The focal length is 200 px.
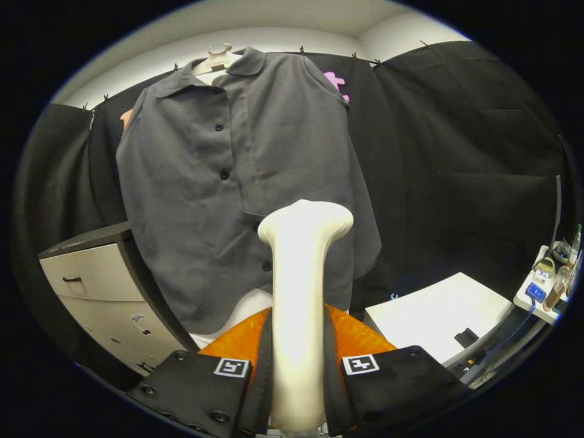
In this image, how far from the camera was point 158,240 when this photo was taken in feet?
0.984

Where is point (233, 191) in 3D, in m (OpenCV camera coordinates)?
(-0.099, -0.054, 0.327)

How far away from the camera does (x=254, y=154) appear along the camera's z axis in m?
0.326

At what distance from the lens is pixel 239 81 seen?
0.300m

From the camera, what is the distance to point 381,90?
37.50 inches

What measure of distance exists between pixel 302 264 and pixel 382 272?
1.249m

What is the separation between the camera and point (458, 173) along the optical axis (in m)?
0.726

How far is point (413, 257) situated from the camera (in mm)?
1043

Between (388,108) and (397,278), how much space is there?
127.8 cm

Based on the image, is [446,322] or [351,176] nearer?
[351,176]

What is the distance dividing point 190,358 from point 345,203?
33.9 cm

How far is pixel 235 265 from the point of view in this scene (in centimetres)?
35.1

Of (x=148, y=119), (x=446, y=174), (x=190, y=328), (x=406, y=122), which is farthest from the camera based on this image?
(x=406, y=122)

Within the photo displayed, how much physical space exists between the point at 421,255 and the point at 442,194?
0.433m

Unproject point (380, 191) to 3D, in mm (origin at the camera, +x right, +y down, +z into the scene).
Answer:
(523, -189, 1093)

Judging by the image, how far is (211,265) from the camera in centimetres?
33.6

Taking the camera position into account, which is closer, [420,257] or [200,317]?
[200,317]

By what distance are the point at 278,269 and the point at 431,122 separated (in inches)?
47.72

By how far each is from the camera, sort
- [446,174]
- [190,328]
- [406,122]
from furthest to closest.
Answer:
[406,122], [446,174], [190,328]

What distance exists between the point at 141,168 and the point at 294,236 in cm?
34.4

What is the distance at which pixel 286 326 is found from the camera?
3.89 inches

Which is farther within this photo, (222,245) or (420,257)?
(420,257)

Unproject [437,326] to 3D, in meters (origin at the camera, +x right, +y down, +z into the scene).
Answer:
(0.535, 0.451, 0.480)
